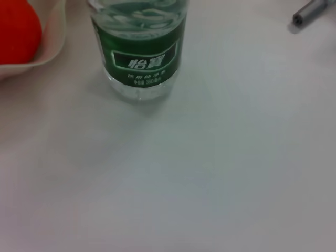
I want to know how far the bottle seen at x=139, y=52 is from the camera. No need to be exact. 19 centimetres
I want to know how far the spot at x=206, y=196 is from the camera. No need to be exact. 23 centimetres
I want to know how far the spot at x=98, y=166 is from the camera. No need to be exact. 23 centimetres
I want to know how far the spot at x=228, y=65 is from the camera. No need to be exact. 27 centimetres
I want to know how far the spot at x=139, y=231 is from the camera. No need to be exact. 22 centimetres
